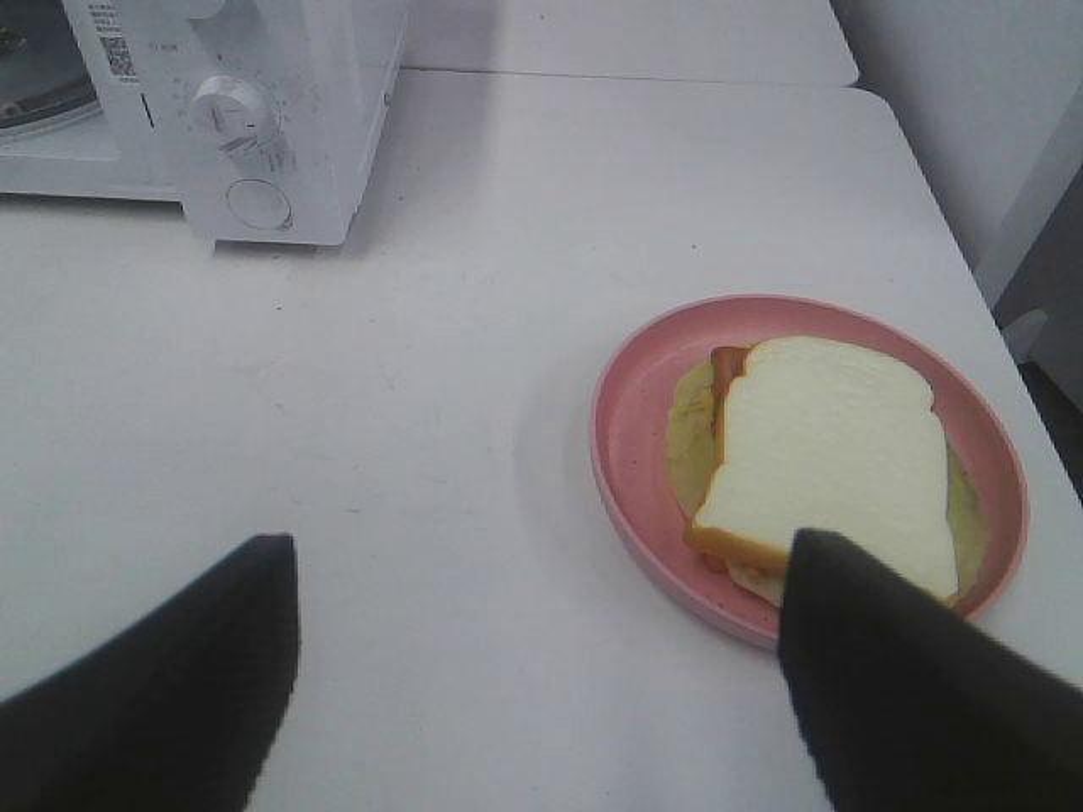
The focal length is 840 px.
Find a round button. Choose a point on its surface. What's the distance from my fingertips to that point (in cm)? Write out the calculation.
Where the fingertips would meet: at (542, 592), depth ≈ 12.0 cm
Round button: at (258, 202), depth ≈ 49.7 cm
Forward = object depth − fingertip depth = 49.7 − 12.0 = 37.7 cm
Right of the fingertips ≈ -16.6 cm
Down from the fingertips ≈ -13.1 cm
Straight-line distance = √(forward² + right² + down²) = √(37.7² + (-16.6)² + (-13.1)²) = 43.2 cm
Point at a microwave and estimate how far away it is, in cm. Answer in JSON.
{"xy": [239, 110], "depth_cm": 43.5}
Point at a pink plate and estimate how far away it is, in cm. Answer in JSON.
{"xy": [633, 396], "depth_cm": 45.1}
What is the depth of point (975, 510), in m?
0.404
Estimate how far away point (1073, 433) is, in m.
1.332
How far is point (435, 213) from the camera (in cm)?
57.2
